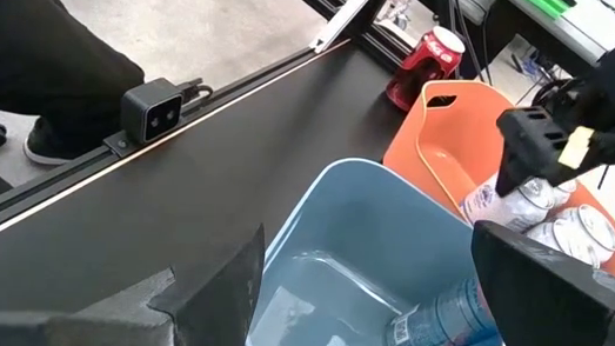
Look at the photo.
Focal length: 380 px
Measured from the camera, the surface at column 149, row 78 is 154 cm away.
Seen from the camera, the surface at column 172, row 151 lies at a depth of 38 cm.
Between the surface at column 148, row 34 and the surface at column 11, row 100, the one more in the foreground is the surface at column 11, row 100.
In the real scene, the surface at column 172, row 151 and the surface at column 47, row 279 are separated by 15 cm, point to point.
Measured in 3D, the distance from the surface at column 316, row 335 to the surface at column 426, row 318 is 9 cm.
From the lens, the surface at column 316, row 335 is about 32 cm away.
